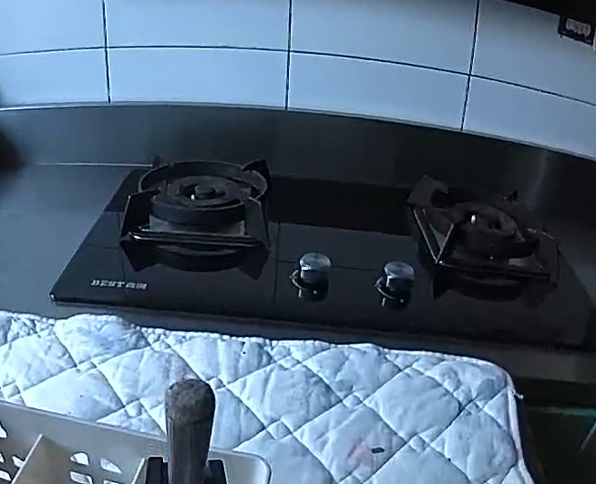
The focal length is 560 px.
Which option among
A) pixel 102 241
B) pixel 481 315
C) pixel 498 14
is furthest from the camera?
pixel 498 14

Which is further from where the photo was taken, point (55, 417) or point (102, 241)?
point (102, 241)

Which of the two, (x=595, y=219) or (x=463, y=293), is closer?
(x=463, y=293)

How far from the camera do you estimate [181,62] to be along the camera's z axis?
0.97 meters

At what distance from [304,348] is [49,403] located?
254mm

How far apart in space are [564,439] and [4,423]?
2.144 feet

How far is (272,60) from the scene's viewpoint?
0.97 metres

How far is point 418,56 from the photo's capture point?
95.9 centimetres

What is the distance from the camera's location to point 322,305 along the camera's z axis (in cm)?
68.0

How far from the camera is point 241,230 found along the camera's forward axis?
0.79m

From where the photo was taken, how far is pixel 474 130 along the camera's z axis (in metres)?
1.02

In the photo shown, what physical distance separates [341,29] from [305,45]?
70mm

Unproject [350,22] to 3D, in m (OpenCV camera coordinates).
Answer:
(0.105, -0.385, 0.934)

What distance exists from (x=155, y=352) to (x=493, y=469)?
0.34 meters

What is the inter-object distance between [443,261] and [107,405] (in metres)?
0.51

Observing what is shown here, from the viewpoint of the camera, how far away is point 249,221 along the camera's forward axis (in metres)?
0.78

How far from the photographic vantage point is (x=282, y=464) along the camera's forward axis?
42.7cm

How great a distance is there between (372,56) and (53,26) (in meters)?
0.58

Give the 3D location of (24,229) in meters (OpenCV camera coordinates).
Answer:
(-0.411, -0.029, 0.782)

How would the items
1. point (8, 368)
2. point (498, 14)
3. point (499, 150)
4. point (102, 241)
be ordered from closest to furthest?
point (8, 368), point (102, 241), point (498, 14), point (499, 150)

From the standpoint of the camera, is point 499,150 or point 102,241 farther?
point 499,150

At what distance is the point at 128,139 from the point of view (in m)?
1.01

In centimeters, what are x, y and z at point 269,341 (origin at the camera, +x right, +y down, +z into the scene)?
(-2.9, 10.1, 56.9)
